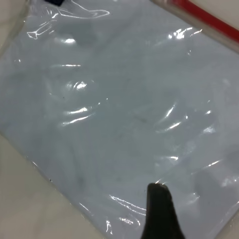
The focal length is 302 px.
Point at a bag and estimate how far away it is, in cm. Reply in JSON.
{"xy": [119, 114], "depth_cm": 31.0}
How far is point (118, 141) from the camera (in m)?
0.308
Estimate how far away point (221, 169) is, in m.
0.272
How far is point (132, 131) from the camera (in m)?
0.304
